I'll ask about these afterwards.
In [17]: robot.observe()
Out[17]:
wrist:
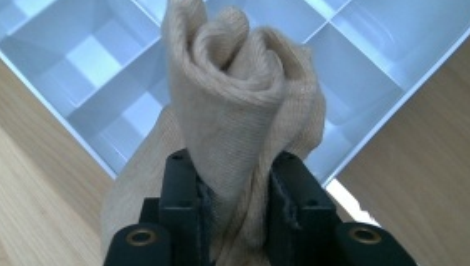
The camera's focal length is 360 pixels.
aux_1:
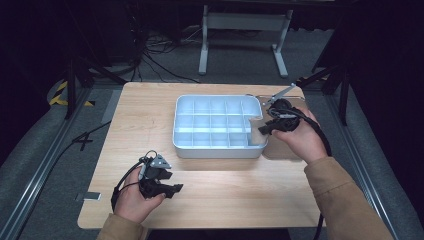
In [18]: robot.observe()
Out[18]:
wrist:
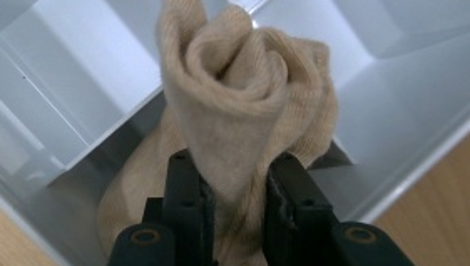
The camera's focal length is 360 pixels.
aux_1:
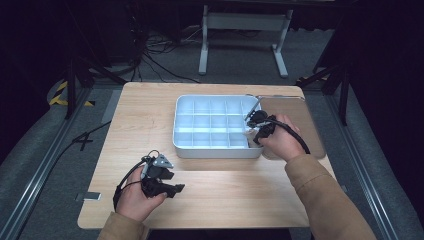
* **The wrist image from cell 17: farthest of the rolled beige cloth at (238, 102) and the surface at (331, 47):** surface at (331, 47)
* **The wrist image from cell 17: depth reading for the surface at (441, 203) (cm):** 27.6
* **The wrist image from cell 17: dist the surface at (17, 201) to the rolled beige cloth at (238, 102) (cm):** 22.3
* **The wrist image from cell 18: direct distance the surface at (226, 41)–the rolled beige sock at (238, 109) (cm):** 1.7
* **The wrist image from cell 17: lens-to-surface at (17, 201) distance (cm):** 23.2
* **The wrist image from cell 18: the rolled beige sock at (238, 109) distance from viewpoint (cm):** 7.8
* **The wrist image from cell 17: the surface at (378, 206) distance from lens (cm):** 26.8
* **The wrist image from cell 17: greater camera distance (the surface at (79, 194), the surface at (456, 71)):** surface at (456, 71)
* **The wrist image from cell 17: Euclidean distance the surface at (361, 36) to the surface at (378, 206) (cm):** 13.1
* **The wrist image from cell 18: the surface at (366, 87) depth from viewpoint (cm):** 18.0
